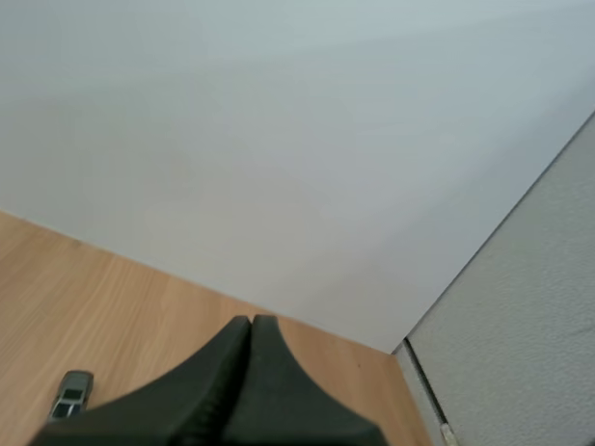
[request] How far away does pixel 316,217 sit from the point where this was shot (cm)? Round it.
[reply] 53 centimeters
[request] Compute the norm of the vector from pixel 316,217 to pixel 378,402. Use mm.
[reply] 288 millimeters
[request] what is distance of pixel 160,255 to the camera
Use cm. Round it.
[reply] 53 centimeters
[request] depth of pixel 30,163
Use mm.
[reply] 458 millimeters
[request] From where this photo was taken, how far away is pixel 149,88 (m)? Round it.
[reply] 0.43 meters
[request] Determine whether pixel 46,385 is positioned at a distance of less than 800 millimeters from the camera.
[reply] Yes
